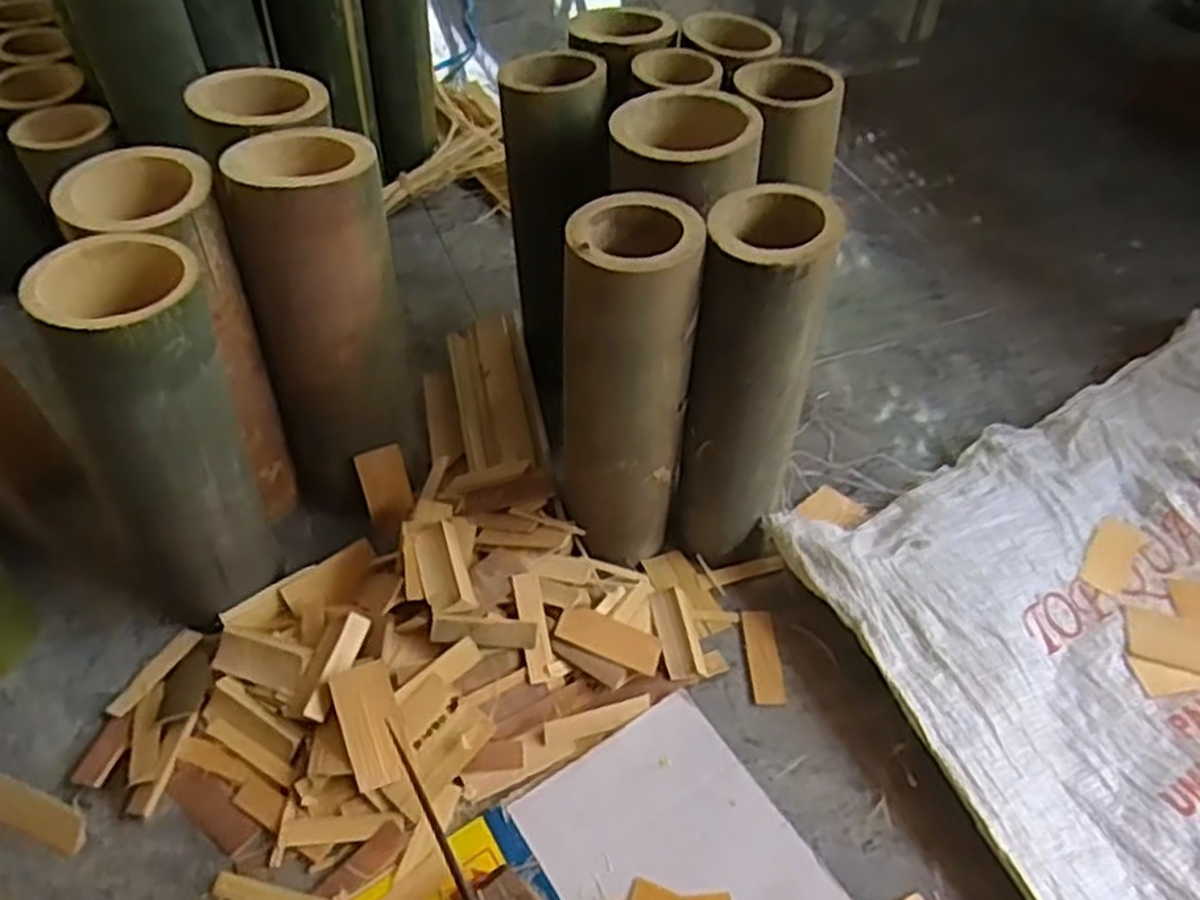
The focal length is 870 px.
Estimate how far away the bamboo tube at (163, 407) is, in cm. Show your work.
Edge pixels: (86, 236), (235, 604)
Physical size ≈ 24.9 cm
Size in the image = √((235 - 86)² + (604 - 236)²) = 397 px
Depth = focal length · physical size / size in the image = 870 · 24.9 / 397 = 54.6 cm
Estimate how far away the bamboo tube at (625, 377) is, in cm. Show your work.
Edge pixels: (639, 191), (599, 557)
Physical size ≈ 24.5 cm
Size in the image = √((639 - 599)² + (557 - 191)²) = 368 px
Depth = focal length · physical size / size in the image = 870 · 24.5 / 368 = 57.9 cm
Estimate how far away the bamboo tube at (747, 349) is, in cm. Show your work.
Edge pixels: (785, 184), (697, 557)
Physical size ≈ 26.3 cm
Size in the image = √((785 - 697)² + (557 - 184)²) = 383 px
Depth = focal length · physical size / size in the image = 870 · 26.3 / 383 = 59.7 cm
